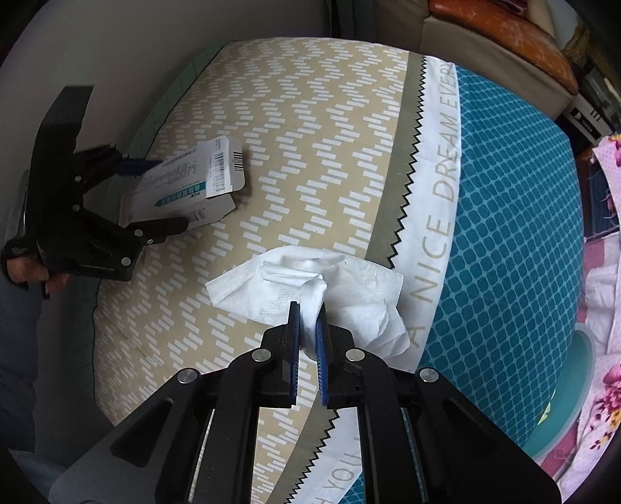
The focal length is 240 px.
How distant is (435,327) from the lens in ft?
0.454

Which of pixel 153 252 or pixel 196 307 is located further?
pixel 153 252

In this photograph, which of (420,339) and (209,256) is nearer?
(420,339)

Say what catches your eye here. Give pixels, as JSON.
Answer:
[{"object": "tissue", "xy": [311, 279]}]

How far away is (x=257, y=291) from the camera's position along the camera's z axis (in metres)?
0.148

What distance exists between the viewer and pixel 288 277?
0.462 feet

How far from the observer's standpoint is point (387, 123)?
174mm

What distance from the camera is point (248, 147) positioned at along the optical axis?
197 millimetres

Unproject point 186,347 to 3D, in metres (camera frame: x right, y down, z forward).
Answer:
(-0.102, 0.083, 0.174)

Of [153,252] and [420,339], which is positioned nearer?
[420,339]

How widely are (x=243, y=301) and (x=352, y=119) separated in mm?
170

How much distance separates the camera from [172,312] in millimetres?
183

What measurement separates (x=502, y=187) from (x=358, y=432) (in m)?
0.223

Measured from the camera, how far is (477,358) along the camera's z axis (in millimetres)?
126

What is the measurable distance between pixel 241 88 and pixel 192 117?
68 mm

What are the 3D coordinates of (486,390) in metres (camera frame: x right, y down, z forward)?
(0.135, 0.105, 0.117)

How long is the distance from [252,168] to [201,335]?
146 mm

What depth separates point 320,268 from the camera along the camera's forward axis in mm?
145
